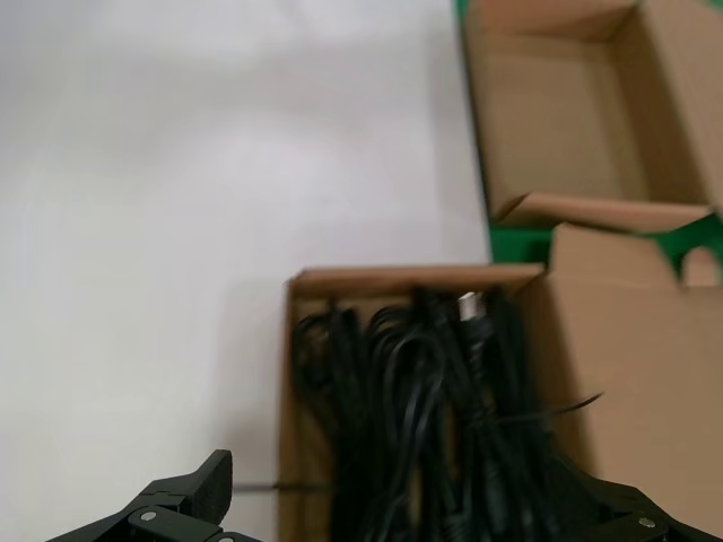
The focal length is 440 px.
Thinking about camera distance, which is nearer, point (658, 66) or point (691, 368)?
point (691, 368)

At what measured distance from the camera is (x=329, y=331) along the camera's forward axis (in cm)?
29.3

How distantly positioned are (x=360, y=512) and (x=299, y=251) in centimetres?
19.2

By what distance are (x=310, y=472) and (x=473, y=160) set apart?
11.72 inches

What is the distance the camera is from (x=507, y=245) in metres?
0.388

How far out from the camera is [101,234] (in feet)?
1.097

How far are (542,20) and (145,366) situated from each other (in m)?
0.504

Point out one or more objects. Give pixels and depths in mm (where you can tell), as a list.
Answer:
- empty box (566,114): 451 mm
- cords (429,418)

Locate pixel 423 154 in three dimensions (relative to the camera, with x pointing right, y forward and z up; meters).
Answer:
(0.054, 0.404, 0.109)

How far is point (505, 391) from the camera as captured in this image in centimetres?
31.5

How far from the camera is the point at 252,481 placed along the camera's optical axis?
0.972 ft

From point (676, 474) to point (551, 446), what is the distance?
0.297 feet

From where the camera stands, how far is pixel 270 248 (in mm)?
351

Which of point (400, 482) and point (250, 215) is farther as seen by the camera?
point (250, 215)

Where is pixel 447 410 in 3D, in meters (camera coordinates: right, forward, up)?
(0.061, 0.319, -0.099)

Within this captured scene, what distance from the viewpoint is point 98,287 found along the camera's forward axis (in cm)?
32.1

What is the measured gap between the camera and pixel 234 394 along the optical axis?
31.2 centimetres

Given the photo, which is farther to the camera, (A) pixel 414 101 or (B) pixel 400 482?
(A) pixel 414 101
